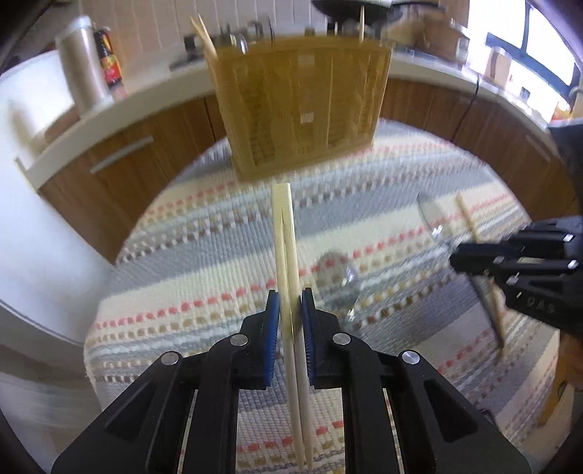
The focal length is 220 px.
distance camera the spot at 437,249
18.8 centimetres
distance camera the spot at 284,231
13.4 centimetres
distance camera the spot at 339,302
16.8 centimetres
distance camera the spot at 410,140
28.2 centimetres
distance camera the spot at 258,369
6.8 centimetres
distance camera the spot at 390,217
20.9 centimetres
